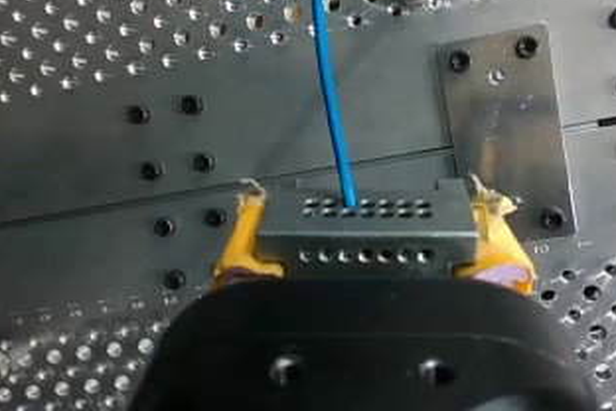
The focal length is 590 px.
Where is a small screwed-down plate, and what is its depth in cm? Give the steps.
Pixel: (496, 70)
Edges: (490, 35), (530, 239)
Size in pixels = √((530 − 490)² + (239 − 35)²) = 208 px
Actual size ≈ 10.2 cm
Depth = focal length × actual size ÷ size in pixels = 590 × 10.2 ÷ 208 = 28.9 cm
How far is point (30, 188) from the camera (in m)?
0.339
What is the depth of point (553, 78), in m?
0.289
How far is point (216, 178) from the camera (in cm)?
31.7
